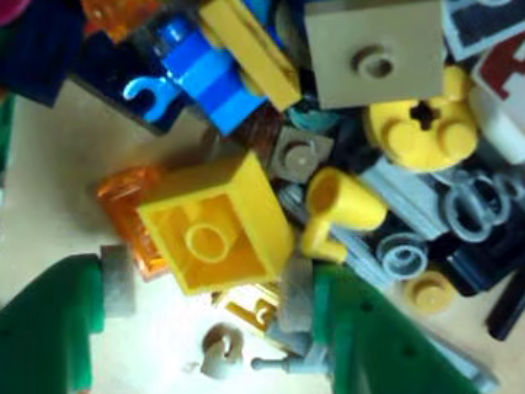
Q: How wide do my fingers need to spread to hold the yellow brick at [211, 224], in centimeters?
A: 2.1 centimeters.
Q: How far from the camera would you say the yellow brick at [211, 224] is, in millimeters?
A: 82 millimeters.
